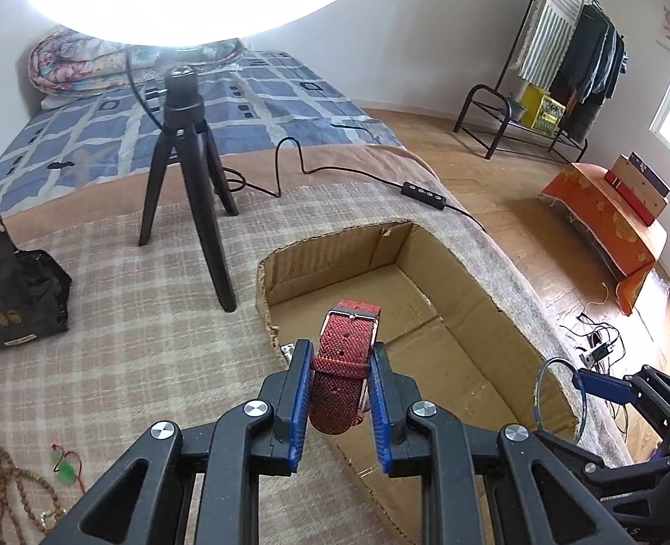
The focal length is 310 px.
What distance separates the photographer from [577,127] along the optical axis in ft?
5.243

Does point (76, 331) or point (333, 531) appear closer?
point (333, 531)

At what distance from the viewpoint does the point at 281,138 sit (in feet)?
1.674

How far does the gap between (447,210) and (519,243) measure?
0.812 m

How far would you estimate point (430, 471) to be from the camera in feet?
0.186

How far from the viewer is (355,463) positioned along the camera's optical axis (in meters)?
0.190

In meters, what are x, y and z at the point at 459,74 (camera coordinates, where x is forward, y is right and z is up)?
(1.596, 0.817, 1.303)

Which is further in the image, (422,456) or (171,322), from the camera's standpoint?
(171,322)

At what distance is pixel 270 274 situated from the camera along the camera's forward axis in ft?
0.782

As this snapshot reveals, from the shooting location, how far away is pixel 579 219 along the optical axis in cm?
116.8

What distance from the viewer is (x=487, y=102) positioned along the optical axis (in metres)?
1.621

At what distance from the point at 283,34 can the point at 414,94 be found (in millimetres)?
913

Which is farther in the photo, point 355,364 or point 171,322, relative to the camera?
point 171,322

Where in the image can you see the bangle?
(543, 401)

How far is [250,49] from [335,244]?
1.387 metres

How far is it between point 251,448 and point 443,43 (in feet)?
6.759

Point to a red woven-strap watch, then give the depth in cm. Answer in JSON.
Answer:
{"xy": [343, 372], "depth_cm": 10.6}

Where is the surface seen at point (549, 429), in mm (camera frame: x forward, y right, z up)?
(193, 188, -138)

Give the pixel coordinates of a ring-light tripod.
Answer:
[188,172]

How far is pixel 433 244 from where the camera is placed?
0.282 metres

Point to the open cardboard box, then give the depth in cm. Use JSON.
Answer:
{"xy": [481, 307], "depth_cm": 25.2}
